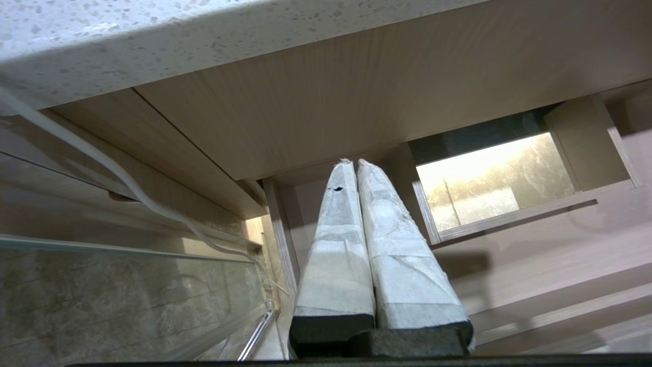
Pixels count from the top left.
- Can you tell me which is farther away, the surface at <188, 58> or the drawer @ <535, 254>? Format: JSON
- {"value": "drawer @ <535, 254>"}
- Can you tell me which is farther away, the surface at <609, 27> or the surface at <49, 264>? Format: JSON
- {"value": "surface at <49, 264>"}
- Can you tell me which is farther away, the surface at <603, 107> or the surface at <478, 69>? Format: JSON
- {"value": "surface at <603, 107>"}
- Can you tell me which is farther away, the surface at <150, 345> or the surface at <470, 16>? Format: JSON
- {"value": "surface at <150, 345>"}
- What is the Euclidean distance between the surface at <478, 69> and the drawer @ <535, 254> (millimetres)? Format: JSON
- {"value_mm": 516}
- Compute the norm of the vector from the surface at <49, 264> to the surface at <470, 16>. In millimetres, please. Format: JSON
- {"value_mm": 1137}
